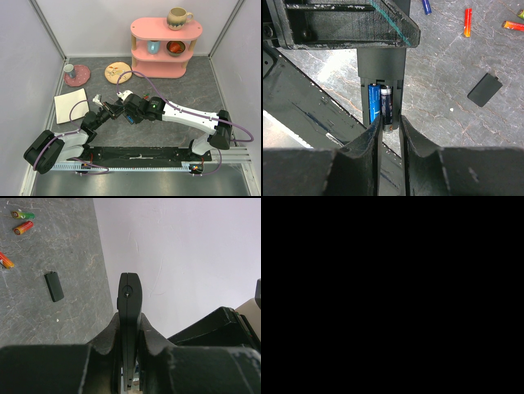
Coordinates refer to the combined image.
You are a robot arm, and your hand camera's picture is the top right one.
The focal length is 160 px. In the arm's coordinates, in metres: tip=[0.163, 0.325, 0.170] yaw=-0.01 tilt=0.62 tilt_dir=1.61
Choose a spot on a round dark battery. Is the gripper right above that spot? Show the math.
Round dark battery: pixel (386, 102)
Spot straight below the gripper: (390, 117)
Gap right in the image ≈ -0.002 m
Gap up in the image ≈ 0.017 m
Image right, in the arm's axes = (cos(yaw), sin(yaw)) = (cos(-0.01), sin(-0.01)) = (1.000, -0.010)
Image up, in the arm's axes = (-sin(yaw), cos(yaw)) = (0.010, 1.000)
Move = gap right × image right + gap up × image up = -0.002 × (1.000, -0.010) + 0.017 × (0.010, 1.000) = (-0.002, 0.017) m
New position = tip + move = (0.163, 0.325) + (-0.002, 0.017) = (0.161, 0.342) m
Distance to move = √((-0.002)² + 0.017²) = 0.017 m
Lined up (within 0.02 m)? 0.017 < 0.02, so yes
